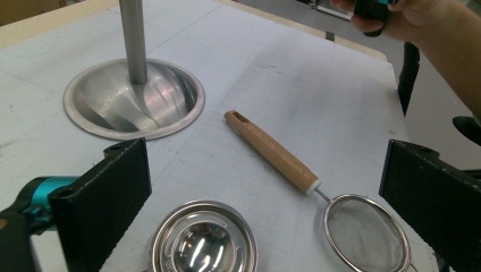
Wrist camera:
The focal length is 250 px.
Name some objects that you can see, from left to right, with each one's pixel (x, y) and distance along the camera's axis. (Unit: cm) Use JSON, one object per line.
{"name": "round metal bowl", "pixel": [102, 100], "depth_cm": 25.9}
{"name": "metal pole", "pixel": [132, 11], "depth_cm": 21.5}
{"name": "round metal bowl", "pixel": [196, 236], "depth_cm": 16.9}

